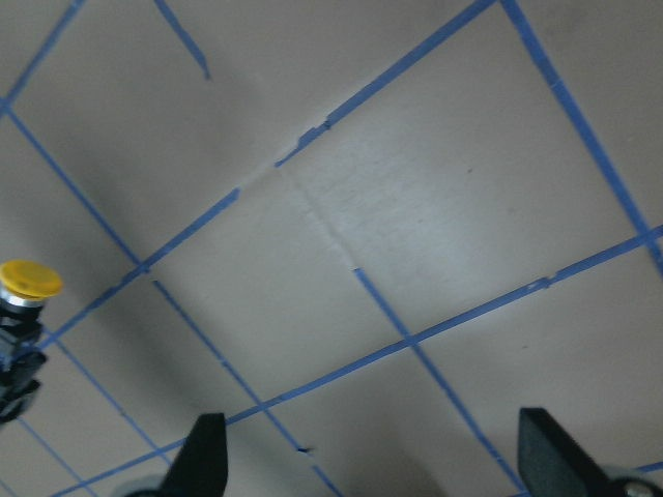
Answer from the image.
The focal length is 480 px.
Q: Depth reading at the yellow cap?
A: ~0.456 m
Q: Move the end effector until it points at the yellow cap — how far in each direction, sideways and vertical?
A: Left by 0.305 m, up by 0.001 m
